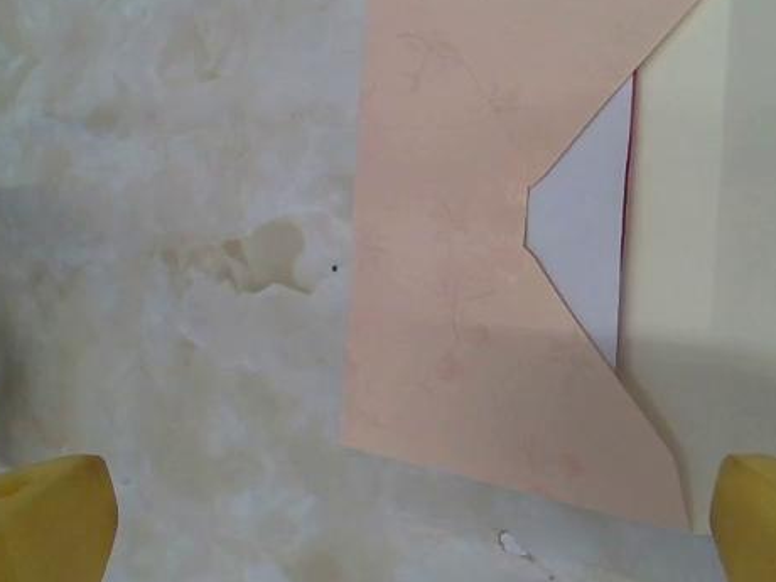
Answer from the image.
Question: Packing a shelf left to right in the order shown in the photo, does the letter located at 587,231 go in before or after the peach-pink envelope located at 461,248?
A) after
B) before
Answer: A

Question: Sweeping your eyes right to left across the picture, which one do you see second, the peach-pink envelope located at 461,248 or the letter located at 587,231?
A) the peach-pink envelope
B) the letter
Answer: A

